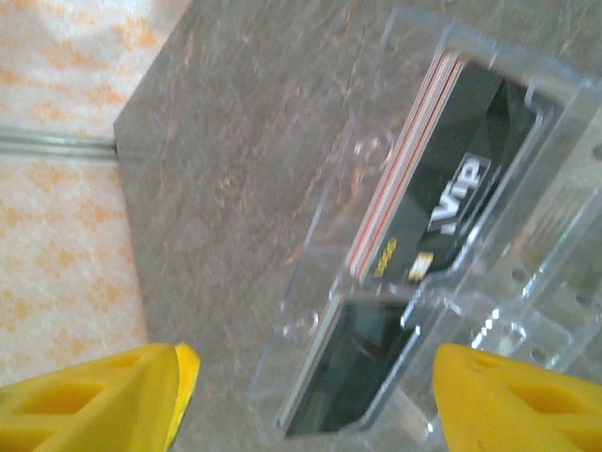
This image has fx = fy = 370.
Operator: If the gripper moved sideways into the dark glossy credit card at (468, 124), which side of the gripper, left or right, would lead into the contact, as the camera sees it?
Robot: Right.
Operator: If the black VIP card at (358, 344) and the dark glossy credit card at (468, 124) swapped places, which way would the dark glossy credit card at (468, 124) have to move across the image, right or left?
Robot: Left.
